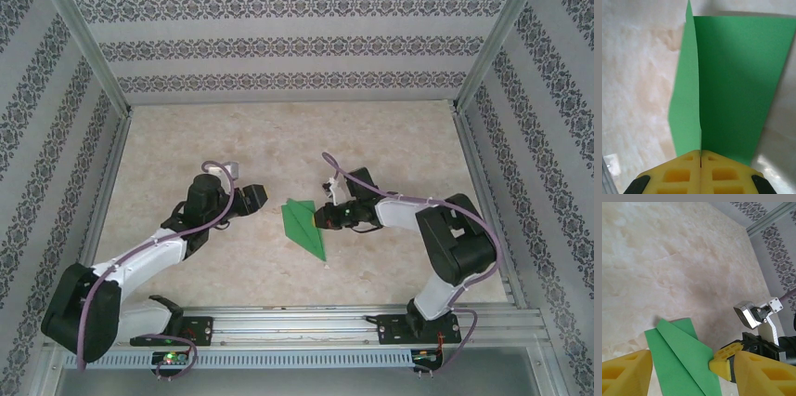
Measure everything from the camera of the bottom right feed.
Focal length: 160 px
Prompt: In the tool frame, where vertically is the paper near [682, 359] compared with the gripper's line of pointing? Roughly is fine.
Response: down 120 millimeters

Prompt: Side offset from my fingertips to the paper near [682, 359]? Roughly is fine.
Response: left 16 millimeters

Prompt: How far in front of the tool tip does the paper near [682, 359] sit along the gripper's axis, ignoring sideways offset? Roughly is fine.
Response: roughly 113 millimeters

